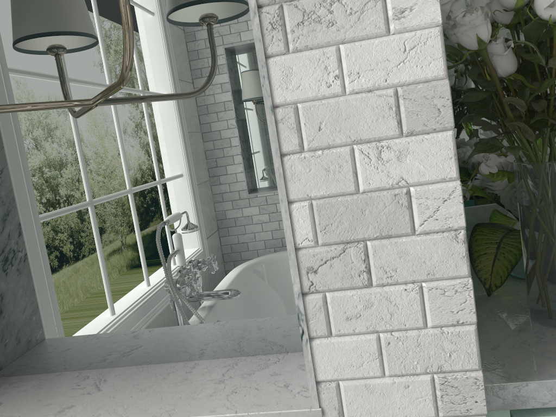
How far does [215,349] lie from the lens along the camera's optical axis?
2.99 feet

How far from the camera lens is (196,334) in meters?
0.91

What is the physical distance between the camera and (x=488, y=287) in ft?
3.41

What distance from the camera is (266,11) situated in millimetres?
641

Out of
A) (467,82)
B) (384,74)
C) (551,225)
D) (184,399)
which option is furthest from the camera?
(467,82)

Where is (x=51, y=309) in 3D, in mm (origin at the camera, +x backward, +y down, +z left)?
(-951, 239, 447)

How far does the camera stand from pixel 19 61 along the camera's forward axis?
894 mm

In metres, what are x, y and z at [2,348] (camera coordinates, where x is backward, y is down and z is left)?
(-0.98, 0.33, 0.56)

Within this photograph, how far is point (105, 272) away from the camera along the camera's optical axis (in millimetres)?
925

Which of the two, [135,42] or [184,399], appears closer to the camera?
[184,399]

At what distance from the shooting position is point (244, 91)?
0.84 m

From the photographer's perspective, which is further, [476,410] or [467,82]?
[467,82]

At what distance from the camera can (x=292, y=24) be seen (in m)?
0.64

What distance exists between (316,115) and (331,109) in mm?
22

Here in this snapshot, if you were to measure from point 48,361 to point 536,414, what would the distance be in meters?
0.89

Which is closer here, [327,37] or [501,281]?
[327,37]

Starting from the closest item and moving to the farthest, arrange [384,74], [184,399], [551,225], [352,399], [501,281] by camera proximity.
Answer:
[384,74] → [352,399] → [184,399] → [551,225] → [501,281]

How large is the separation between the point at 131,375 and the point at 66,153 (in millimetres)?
434

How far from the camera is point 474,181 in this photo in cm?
117

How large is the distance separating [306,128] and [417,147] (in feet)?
0.49

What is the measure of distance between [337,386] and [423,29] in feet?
1.67

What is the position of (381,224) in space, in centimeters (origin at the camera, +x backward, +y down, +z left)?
(-66, 5, -14)

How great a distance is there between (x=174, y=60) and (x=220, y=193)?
0.82ft
